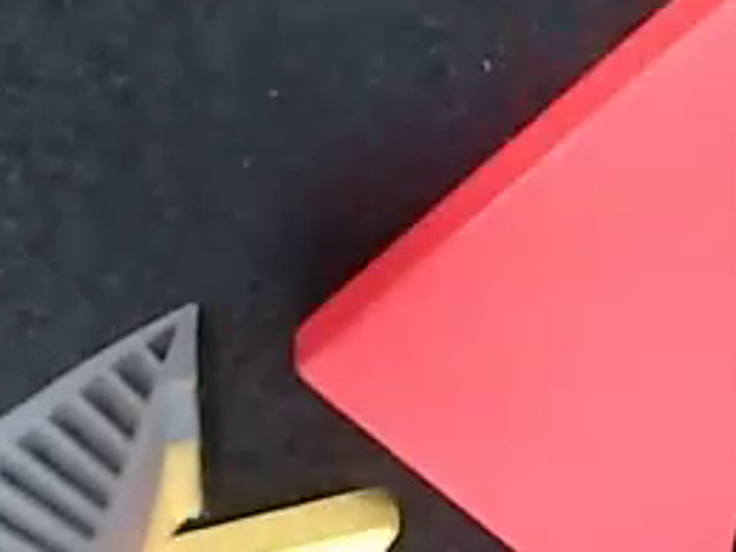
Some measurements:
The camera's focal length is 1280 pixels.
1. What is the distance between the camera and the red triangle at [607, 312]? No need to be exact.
15 cm
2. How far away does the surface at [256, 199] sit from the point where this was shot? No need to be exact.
15 cm
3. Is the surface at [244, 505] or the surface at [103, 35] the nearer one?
The surface at [103, 35]
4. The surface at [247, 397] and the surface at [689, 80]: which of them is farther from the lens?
The surface at [247, 397]
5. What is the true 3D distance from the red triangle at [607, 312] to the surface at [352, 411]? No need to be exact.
3 cm
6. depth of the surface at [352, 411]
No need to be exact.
15 cm
